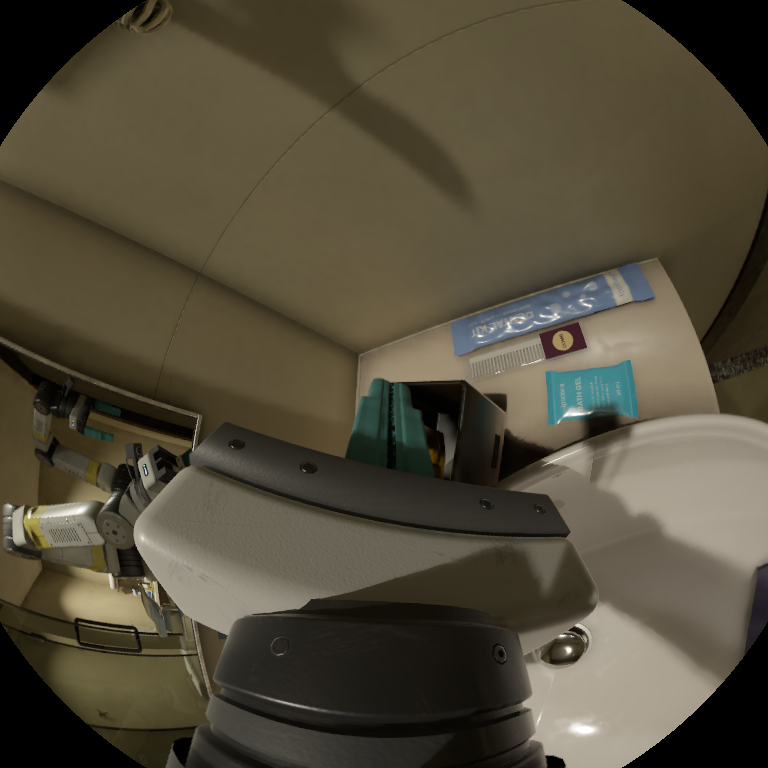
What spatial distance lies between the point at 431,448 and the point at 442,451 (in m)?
0.018

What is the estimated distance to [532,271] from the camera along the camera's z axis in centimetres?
22.8

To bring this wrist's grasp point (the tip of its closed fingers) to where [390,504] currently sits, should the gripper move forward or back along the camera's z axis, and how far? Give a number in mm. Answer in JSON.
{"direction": "back", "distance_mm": 124}

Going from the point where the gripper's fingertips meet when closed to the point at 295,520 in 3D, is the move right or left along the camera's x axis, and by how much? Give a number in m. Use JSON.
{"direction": "left", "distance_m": 0.020}

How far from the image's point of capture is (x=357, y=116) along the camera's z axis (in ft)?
0.355

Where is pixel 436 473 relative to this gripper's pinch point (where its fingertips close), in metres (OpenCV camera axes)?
(0.038, 0.059, 0.010)

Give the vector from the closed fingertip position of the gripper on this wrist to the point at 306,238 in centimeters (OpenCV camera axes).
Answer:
(-6.9, -13.5, 2.1)

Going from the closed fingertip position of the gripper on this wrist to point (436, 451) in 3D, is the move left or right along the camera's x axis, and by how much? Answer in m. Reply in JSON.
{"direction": "right", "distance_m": 0.038}

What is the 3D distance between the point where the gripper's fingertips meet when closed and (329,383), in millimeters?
184

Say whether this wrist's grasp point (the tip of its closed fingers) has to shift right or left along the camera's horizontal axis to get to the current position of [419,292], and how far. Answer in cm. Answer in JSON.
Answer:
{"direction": "right", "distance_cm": 3.5}

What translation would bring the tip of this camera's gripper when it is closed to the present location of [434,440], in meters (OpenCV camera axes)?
(0.037, 0.035, 0.018)

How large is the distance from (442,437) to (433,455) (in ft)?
0.094

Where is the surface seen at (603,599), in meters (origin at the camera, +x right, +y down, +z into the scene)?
(0.225, 0.221, 0.149)

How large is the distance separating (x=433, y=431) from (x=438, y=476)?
0.123 feet

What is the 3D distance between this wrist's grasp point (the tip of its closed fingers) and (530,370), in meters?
0.155

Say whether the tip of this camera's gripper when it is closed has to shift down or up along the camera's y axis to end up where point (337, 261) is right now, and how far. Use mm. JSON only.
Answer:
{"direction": "up", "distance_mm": 123}

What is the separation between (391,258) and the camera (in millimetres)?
231

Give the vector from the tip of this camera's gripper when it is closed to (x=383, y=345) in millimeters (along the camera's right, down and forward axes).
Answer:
(-3, -64, 199)

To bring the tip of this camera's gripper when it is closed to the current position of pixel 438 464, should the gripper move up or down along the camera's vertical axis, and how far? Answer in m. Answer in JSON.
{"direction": "down", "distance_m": 0.054}

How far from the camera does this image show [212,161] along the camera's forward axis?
0.398ft
